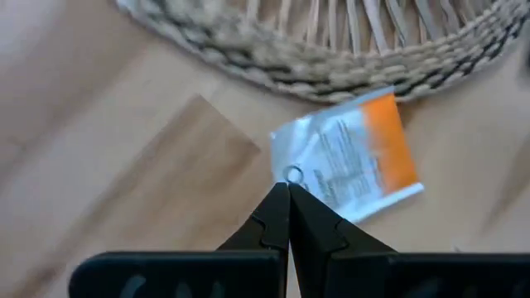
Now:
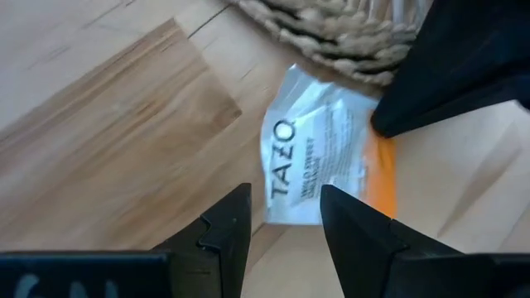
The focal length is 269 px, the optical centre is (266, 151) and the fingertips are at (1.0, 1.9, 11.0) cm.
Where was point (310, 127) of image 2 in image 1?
[312, 160]
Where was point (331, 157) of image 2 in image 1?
[339, 170]
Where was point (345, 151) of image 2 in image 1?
[350, 158]
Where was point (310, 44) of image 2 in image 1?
[304, 88]
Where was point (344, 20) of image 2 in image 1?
[330, 61]
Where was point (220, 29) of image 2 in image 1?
[233, 94]
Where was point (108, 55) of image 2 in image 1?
[155, 131]
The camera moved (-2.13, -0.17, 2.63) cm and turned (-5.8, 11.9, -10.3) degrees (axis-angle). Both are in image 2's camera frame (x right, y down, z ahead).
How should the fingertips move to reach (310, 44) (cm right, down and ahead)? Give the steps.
Match in image 1: (304, 88)
Lens distortion: small
Corrected for the turn = (304, 88) rotated by (5.8, -11.9, 10.3) degrees = (262, 62)
Disparity in x = 262 - 310 = -48 px
Pixels from centre = 262 - 266 = -4 px
Depth = (focal length * move right - pixels from centre * move ahead) / disparity = (269 * (-2.13) - (-4) * 2.63) / (-48) = (-572.97 - (-10.52)) / (-48) = -562.45 / (-48) = 11.7 cm
Right of the camera = (x - centre x) * depth / focal length = (310 - 266) * 11.7 / 269 = 1.9 cm
Down from the camera = (y - centre y) * depth / focal length = (44 - 151) * 11.7 / 269 = -4.7 cm
Offset = (right, down, depth) - fingertips = (1.9, -4.7, 11.7) - (1.0, 1.9, 11.0) = (0.9, -6.6, 0.7) cm
If I closed now, would that point be between the fingertips? no
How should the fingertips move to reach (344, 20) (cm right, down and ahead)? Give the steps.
Match in image 1: (330, 61)
Lens distortion: small
Corrected for the turn = (330, 61) rotated by (5.8, -11.9, 10.3) degrees = (292, 41)
Disparity in x = 292 - 344 = -52 px
Pixels from centre = 292 - 266 = 26 px
Depth = (focal length * move right - pixels from centre * move ahead) / disparity = (269 * (-2.13) - 26 * 2.63) / (-52) = (-572.97 - 68.38) / (-52) = -641.35 / (-52) = 12.3 cm
Right of the camera = (x - centre x) * depth / focal length = (344 - 266) * 12.3 / 269 = 3.6 cm
Down from the camera = (y - centre y) * depth / focal length = (20 - 151) * 12.3 / 269 = -6.0 cm
Offset = (right, down, depth) - fingertips = (3.6, -6.0, 12.3) - (1.0, 1.9, 11.0) = (2.6, -7.9, 1.3) cm
If I closed now, would that point be between the fingertips? no
